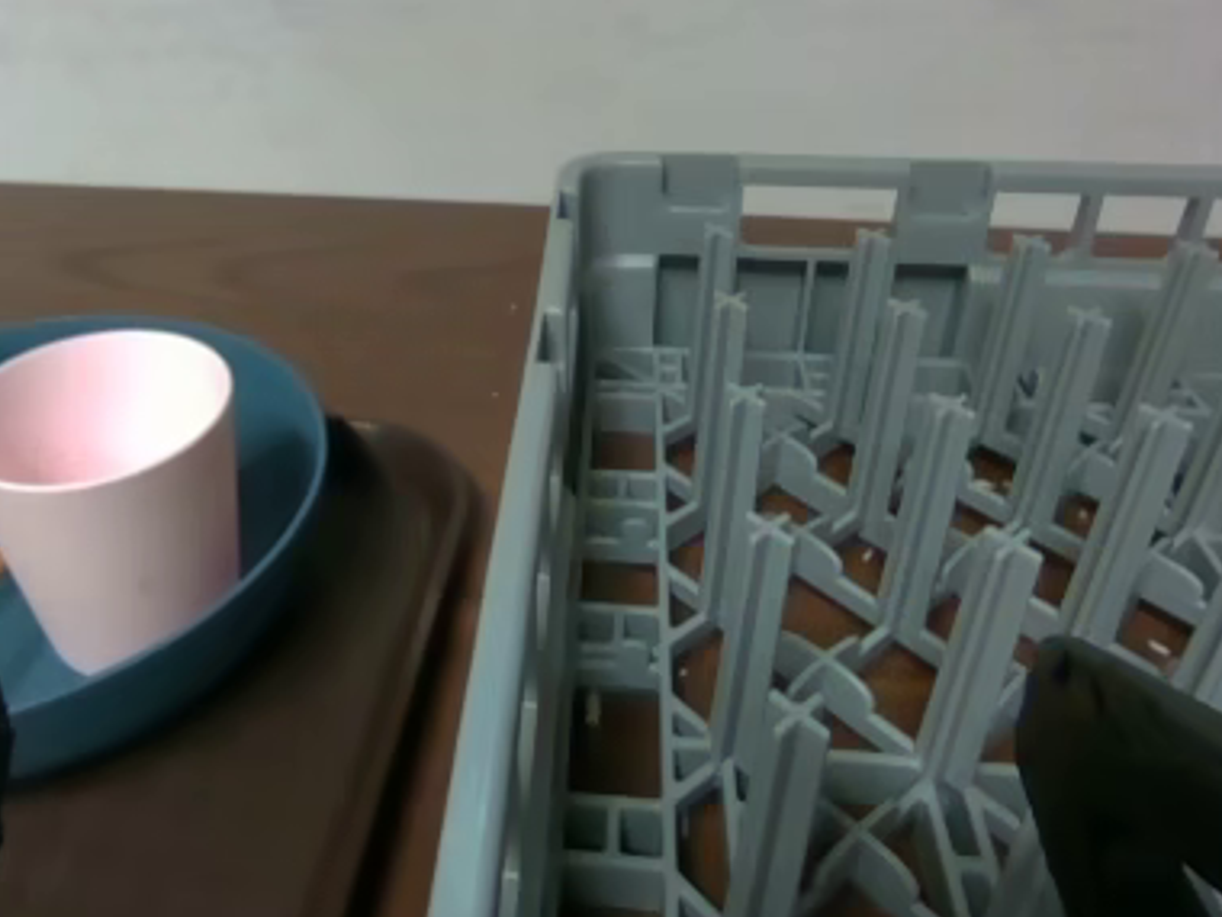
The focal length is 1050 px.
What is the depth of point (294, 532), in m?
0.296
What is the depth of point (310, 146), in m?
0.616
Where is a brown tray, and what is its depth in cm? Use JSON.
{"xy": [200, 834], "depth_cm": 26.9}
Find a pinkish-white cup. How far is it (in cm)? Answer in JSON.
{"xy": [88, 435], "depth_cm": 31.5}
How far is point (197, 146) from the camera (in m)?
0.629
